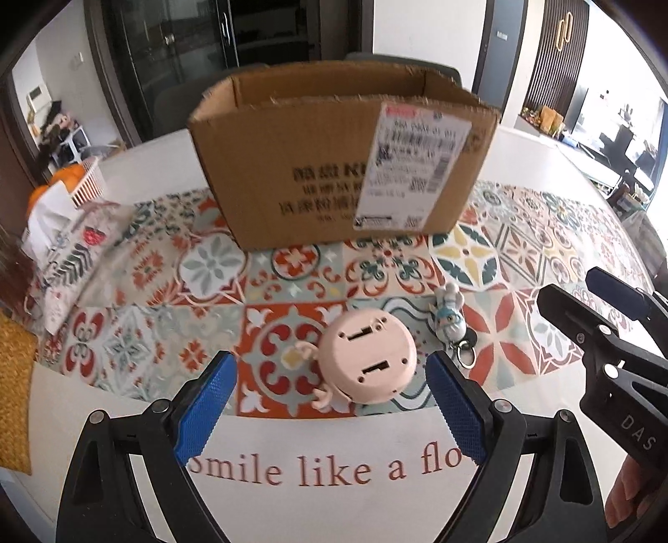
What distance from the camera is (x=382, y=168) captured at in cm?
18.3

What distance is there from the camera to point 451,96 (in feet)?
0.615

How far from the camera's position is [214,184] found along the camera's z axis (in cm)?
17.7

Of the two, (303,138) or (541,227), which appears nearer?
(303,138)

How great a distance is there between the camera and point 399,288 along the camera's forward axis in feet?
0.765

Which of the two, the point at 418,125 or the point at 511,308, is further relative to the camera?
the point at 511,308

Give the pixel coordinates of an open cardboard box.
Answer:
(342, 154)

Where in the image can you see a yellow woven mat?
(15, 376)

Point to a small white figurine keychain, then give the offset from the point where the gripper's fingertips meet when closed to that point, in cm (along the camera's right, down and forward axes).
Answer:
(449, 322), offset (9.4, -0.5, 5.7)

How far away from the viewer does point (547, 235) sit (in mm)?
273

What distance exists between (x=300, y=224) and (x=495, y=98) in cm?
407.0

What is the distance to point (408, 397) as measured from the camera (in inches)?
7.16

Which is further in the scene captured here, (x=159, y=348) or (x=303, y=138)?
(x=159, y=348)

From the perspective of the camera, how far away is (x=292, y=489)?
0.145 m

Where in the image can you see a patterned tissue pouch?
(71, 250)

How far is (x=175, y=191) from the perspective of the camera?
0.332 metres

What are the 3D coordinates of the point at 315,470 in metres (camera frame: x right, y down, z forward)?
(-0.011, 0.138, 0.154)

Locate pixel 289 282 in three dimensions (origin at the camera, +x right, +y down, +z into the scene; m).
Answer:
(-0.039, -0.001, 0.239)

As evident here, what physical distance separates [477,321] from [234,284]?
23.6cm

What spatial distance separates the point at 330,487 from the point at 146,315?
0.241m

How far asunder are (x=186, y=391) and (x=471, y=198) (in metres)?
0.373
